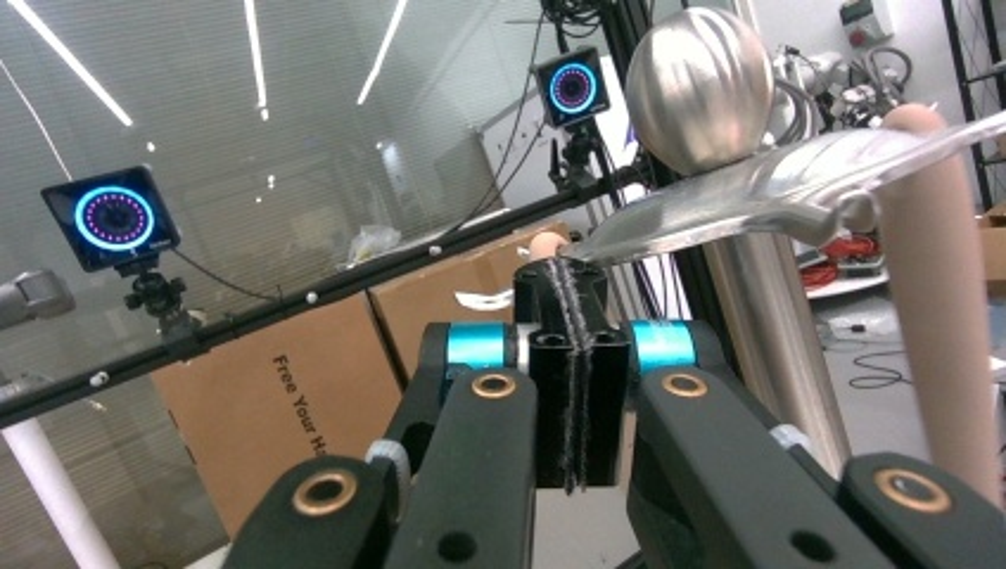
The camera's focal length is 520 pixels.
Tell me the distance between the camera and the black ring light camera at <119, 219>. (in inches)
29.3 inches.
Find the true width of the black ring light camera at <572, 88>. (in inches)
4.7 inches.
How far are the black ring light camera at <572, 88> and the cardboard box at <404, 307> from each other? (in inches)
37.6 inches.
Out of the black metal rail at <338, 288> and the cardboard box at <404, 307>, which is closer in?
The black metal rail.
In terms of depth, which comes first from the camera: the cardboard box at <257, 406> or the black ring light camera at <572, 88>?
The black ring light camera.
